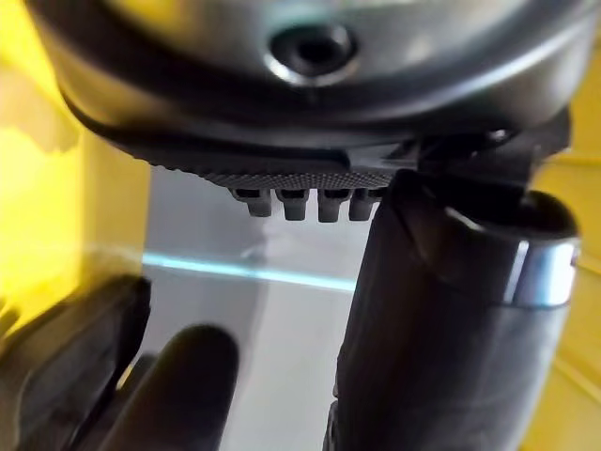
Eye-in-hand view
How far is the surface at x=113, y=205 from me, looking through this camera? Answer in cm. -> 9.0
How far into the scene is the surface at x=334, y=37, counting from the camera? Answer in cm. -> 4.2
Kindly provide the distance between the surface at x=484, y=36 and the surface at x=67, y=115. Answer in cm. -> 9.3
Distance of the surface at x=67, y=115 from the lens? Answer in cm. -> 7.1
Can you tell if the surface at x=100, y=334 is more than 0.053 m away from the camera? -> Yes.
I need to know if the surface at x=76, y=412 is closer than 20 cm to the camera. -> Yes.
